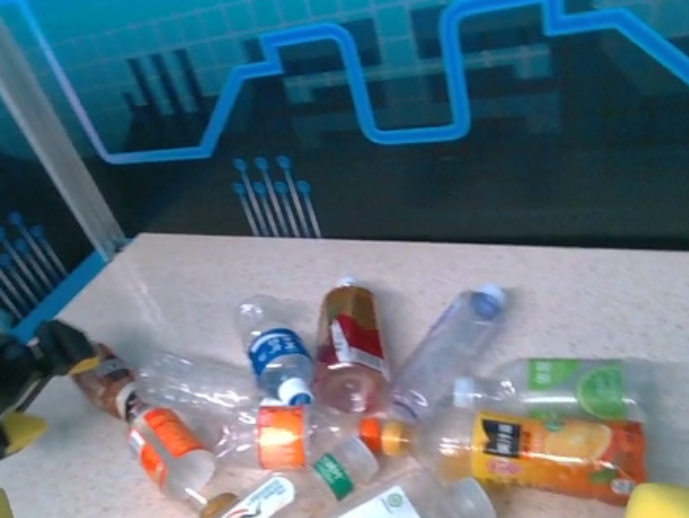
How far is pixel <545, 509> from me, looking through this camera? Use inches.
approx. 19.2 inches

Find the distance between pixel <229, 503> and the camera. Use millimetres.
approx. 512 millimetres

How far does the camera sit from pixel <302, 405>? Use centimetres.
approx. 57.7 centimetres

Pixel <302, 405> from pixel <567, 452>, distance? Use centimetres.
approx. 23.7 centimetres

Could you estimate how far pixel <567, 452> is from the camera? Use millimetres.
approx. 458 millimetres

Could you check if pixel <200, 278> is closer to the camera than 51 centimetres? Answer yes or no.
no

